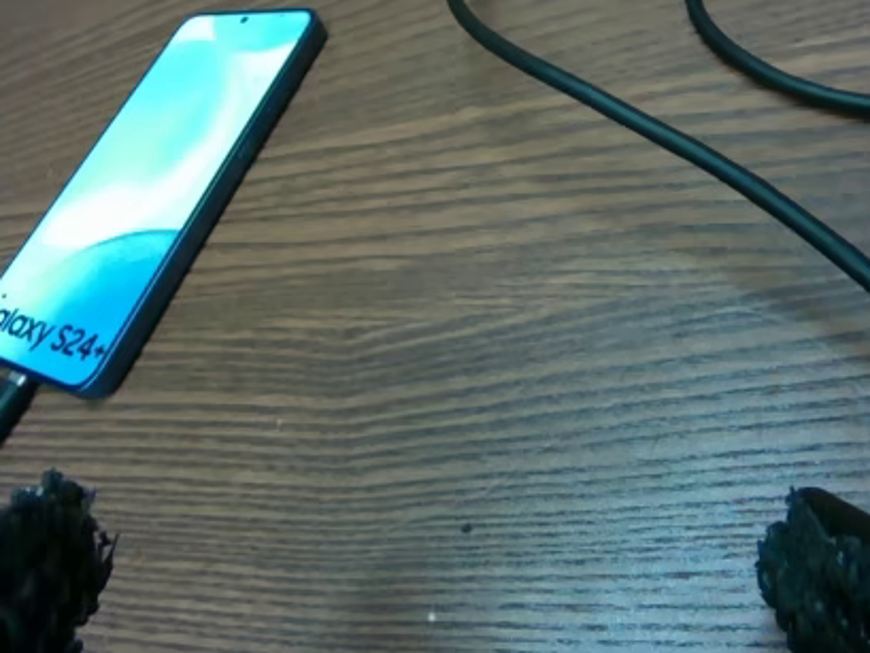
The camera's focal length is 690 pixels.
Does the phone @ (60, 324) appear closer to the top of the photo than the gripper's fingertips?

yes

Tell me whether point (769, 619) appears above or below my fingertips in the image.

below

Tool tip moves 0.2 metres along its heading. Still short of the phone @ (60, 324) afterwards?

no

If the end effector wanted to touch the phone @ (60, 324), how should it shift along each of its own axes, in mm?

123 to the left; 35 down; 116 forward

